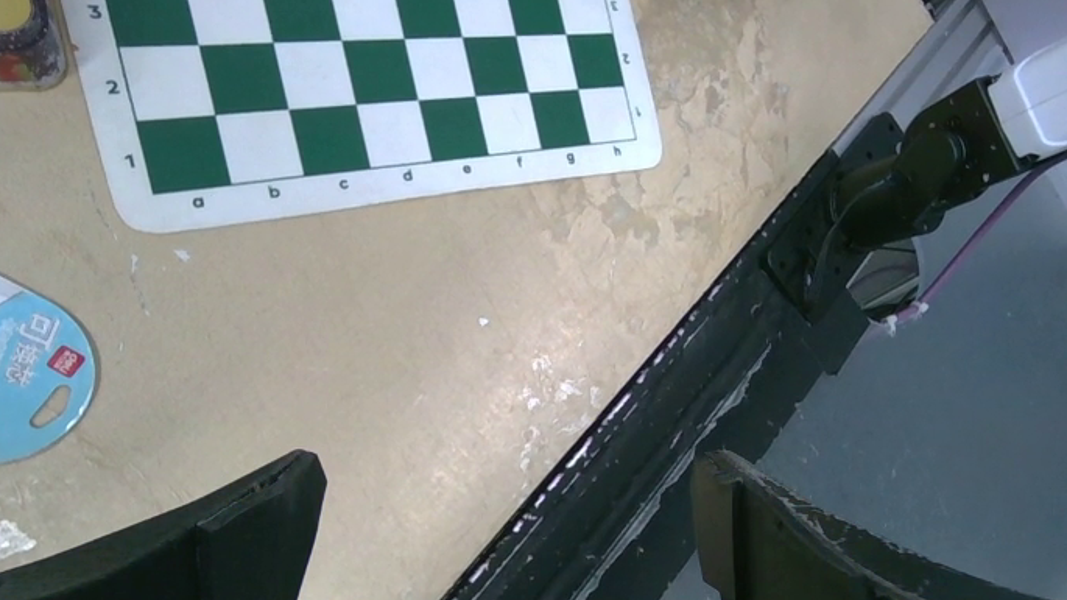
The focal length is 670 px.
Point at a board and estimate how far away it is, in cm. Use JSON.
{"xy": [304, 92], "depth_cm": 36.8}
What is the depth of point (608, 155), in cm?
45.1
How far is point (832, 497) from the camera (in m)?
0.515
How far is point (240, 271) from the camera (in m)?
0.349
